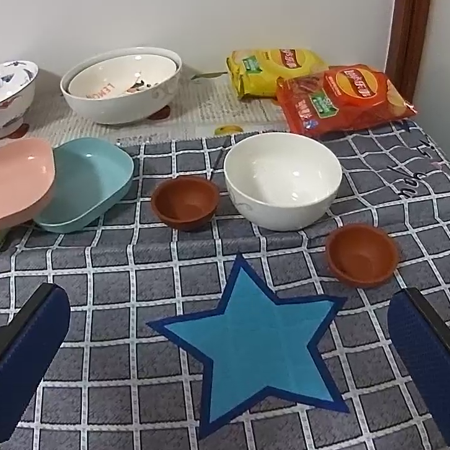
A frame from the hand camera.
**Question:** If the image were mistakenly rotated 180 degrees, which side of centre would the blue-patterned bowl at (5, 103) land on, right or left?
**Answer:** right

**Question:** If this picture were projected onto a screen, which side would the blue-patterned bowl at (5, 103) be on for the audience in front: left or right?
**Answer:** left

